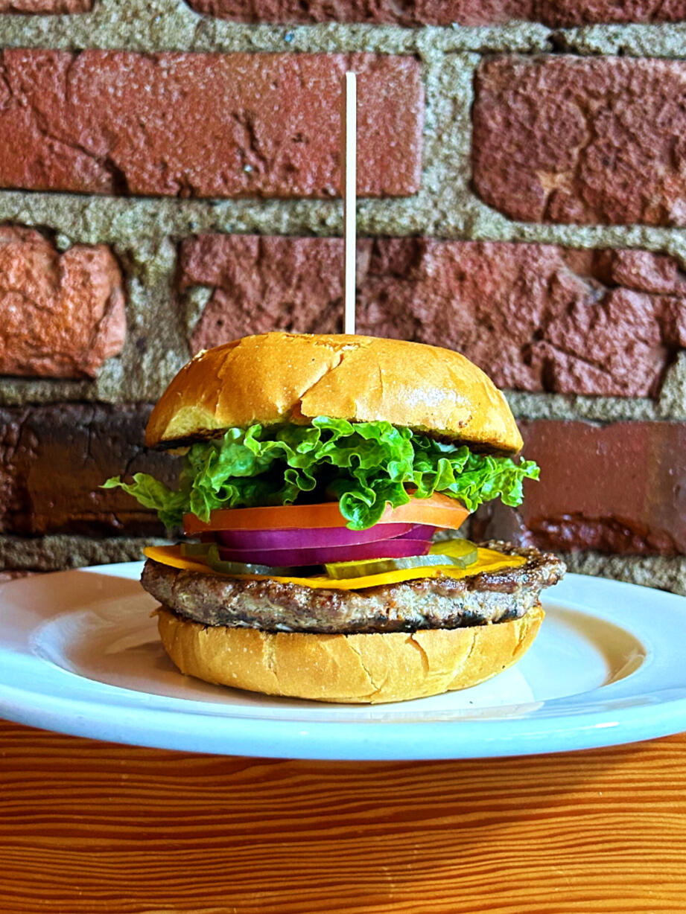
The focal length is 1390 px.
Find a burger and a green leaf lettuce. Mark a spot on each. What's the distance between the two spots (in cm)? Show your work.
Burger: pixel (340, 519), depth ≈ 41.5 cm
Green leaf lettuce: pixel (327, 471), depth ≈ 43.0 cm
Difference in the image plane ≈ 1.5 cm
Depth difference = 43.0 - 41.5 = 1.5 cm
Straight-line distance = √(difference in the image plane² + depth difference²) = √(1.5² + 1.5²) = 2.1 cm
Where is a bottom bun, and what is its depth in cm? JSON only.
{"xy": [348, 659], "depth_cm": 40.1}
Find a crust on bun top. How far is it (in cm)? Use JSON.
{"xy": [332, 390], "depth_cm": 40.8}
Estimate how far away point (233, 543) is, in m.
0.43
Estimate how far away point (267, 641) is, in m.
0.41
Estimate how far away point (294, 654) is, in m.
0.40
